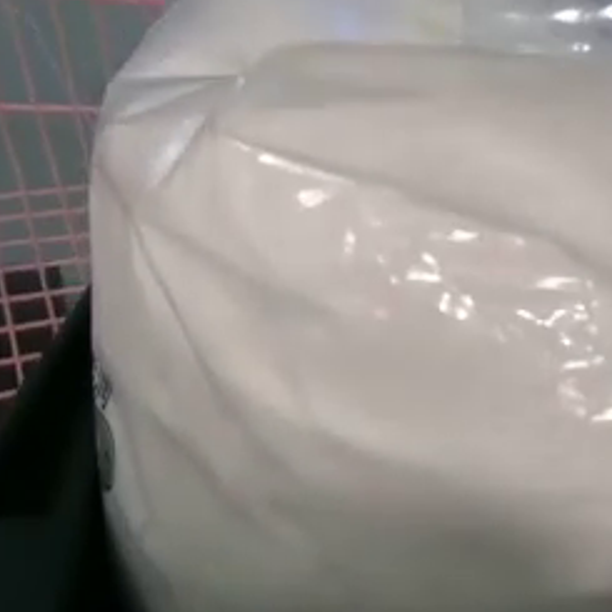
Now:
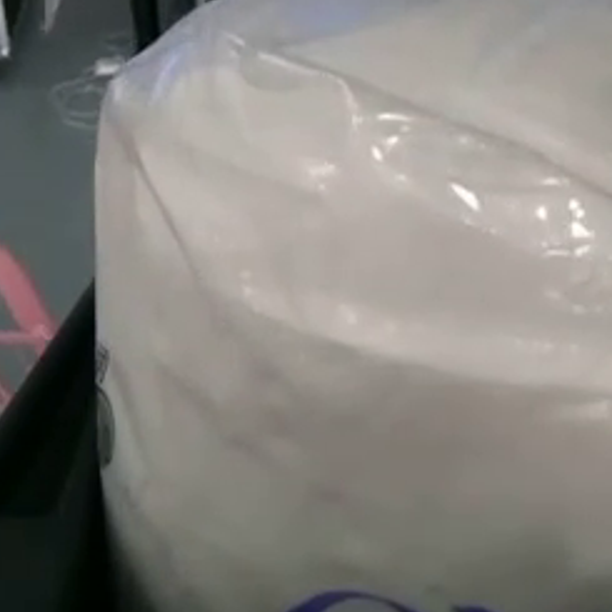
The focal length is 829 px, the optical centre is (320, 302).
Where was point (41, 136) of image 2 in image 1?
out of view
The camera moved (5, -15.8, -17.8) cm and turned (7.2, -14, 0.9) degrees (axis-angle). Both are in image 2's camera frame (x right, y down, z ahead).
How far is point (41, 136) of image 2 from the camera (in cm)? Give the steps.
Match in image 1: out of view, so can't triangulate
Depth by eye ≈ 221.0 cm
